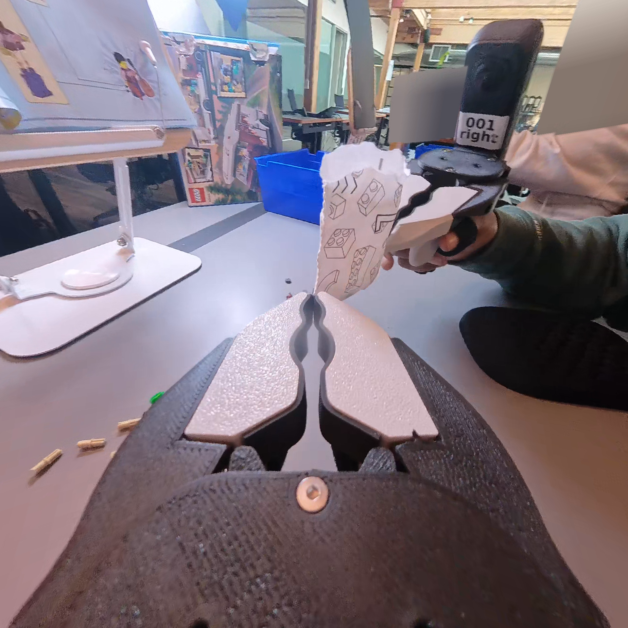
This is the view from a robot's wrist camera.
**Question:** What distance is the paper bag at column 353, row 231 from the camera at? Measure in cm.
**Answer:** about 13.2 centimetres

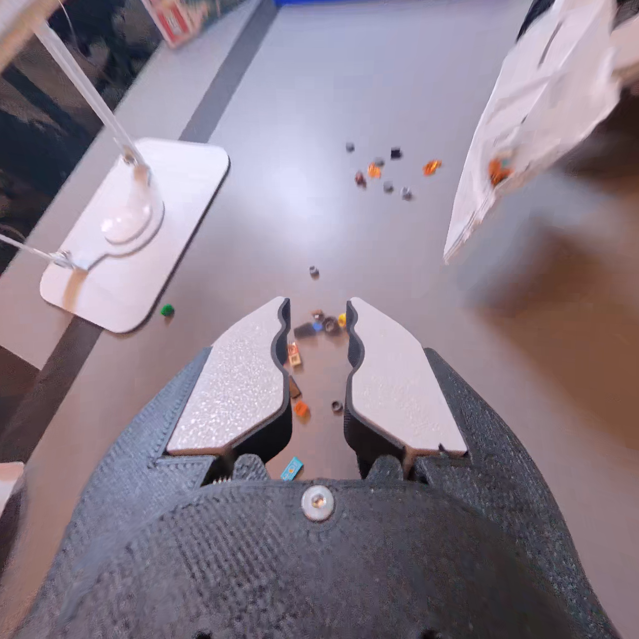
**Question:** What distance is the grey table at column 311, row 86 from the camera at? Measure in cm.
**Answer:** about 30.0 centimetres

